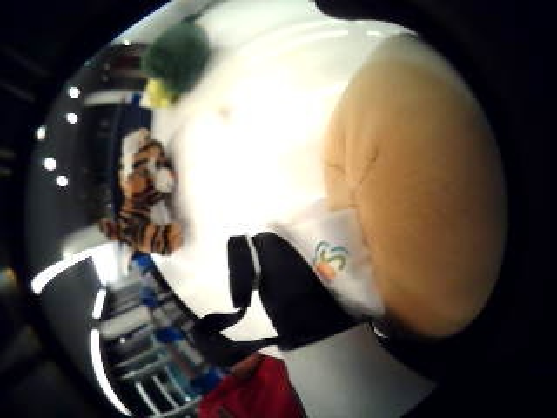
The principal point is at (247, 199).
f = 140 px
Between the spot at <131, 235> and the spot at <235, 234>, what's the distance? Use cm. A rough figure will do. ~12 cm.
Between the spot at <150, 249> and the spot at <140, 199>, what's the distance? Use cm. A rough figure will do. ~6 cm.
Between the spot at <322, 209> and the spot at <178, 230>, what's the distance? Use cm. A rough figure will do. ~16 cm.
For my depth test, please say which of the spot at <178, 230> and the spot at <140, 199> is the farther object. The spot at <178, 230>.
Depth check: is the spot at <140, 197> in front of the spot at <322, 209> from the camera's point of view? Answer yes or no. No.
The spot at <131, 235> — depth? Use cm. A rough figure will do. ~12 cm.
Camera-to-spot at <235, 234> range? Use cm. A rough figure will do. ~11 cm.
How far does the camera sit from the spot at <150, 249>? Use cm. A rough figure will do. ~13 cm.
